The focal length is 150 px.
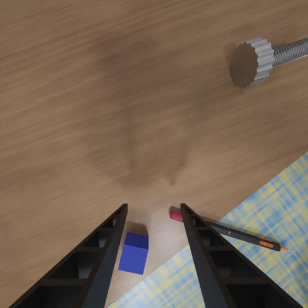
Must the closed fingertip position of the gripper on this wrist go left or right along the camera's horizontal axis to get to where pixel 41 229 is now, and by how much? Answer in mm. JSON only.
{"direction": "left", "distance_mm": 113}

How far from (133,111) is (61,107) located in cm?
7.4

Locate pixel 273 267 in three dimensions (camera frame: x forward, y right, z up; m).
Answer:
(0.152, 0.122, -0.116)

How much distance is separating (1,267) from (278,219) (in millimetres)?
282

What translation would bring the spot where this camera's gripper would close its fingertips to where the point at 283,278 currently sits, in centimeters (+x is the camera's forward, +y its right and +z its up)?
(2.8, 13.1, -8.3)

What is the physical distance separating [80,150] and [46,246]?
0.328 feet

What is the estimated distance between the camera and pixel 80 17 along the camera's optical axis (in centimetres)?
15.6

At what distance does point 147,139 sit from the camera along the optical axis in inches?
6.06

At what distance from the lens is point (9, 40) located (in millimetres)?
154

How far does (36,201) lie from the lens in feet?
0.491

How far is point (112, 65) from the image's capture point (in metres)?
0.156

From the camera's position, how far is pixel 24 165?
151 mm

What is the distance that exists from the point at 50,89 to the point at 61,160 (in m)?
0.074

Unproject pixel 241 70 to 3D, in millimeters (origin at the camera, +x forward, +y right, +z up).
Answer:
(141, 82, 79)

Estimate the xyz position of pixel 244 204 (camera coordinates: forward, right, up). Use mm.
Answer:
(154, 93, -52)

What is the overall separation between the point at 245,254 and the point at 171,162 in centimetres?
12.0

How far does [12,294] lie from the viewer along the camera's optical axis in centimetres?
14.7

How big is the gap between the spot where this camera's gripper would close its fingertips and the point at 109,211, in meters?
0.054

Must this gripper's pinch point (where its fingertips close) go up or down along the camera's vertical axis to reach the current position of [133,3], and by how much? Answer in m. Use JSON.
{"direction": "up", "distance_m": 0.203}

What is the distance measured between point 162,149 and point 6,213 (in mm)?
168

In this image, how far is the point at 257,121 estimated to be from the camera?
0.514ft

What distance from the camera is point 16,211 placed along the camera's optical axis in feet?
0.489
